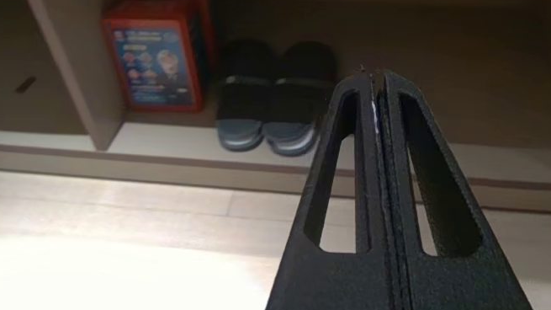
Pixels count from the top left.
<question>Give me the width of the slipper at 246,76, please.</question>
<answer>roughly 0.090m</answer>
